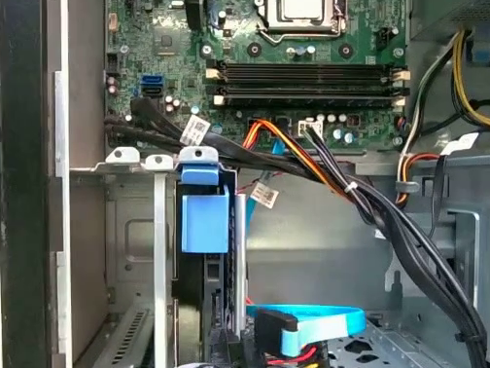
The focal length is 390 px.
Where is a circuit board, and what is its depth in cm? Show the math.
Position in the image: (149, 40)
Endpoints: (107, 54), (403, 54)
Size in pixels = 403 - 107 = 296 px
Real size: about 23.9 cm
Distance from the camera = focal length * real size / size in pixels = 390 * 23.9 / 296 = 31.5 cm
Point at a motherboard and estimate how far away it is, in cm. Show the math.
Position in the image: (290, 40)
Endpoints: (106, 54), (404, 54)
Size in pixels = 404 - 106 = 298 px
Real size: about 24.1 cm
Distance from the camera = focal length * real size / size in pixels = 390 * 24.1 / 298 = 31.5 cm
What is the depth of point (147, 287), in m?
0.328
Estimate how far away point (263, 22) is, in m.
0.309
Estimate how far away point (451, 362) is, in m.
0.258
